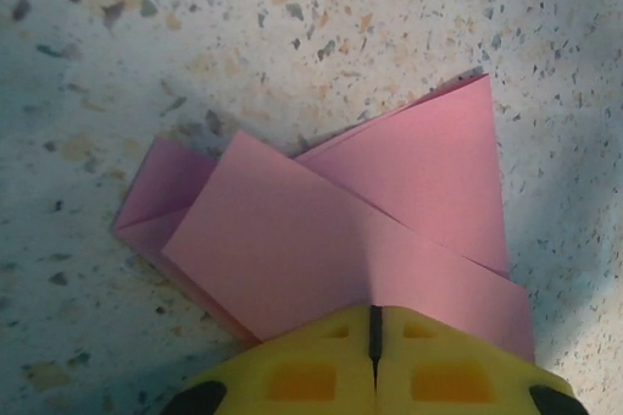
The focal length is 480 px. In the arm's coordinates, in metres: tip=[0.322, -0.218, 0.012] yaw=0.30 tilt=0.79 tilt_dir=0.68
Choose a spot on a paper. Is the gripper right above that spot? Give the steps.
Paper: pixel (384, 216)
Going straight down, the gripper lands at: (364, 325)
Offset right in the image: about 0.003 m
Offset up in the image: about 0.023 m
Image right, in the arm's axes = (cos(yaw), sin(yaw)) = (cos(0.30), sin(0.30)) = (0.955, 0.296)
Image up, in the arm's axes = (-sin(yaw), cos(yaw)) = (-0.296, 0.955)
Move = offset right * image right + offset up * image up = 0.003 * (0.955, 0.296) + 0.023 * (-0.296, 0.955) = (-0.004, 0.023) m
Target = tip + move = (0.322, -0.218) + (-0.004, 0.023) = (0.318, -0.195) m
Distance to move = sqrt((-0.004)^2 + 0.023^2) = 0.023 m
Lined up (within 0.02 m)? 0.023 >= 0.02, so no
